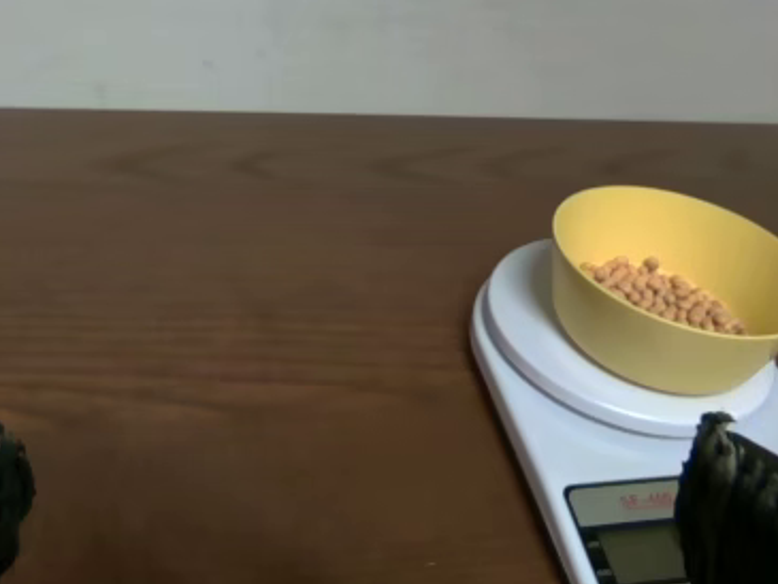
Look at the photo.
The gripper needs to line up with the white scale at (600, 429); what side-to-side move does that take, in centimeters?
=> 10.1 to the right
quick check: the pale yellow bowl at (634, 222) left or right of the tool tip
=> right
What's the approach distance from the fingertips to the pale yellow bowl, in centimeters?
=> 25.6
What's the approach distance from the fingertips to the white scale, in centimeters?
=> 15.5
